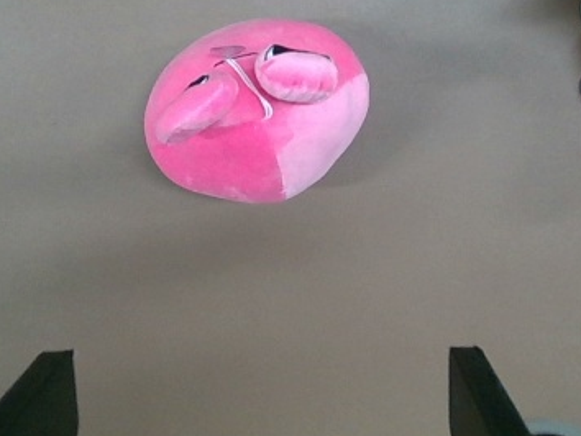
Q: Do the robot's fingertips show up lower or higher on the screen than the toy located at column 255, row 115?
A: Lower.
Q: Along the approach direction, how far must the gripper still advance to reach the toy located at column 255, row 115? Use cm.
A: Roughly 29.8 cm.
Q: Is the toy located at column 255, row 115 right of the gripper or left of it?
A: Left.
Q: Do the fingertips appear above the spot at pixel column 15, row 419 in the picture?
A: Yes.
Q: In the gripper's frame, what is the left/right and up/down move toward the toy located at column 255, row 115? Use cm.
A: Left by 2.1 cm, up by 3.5 cm.
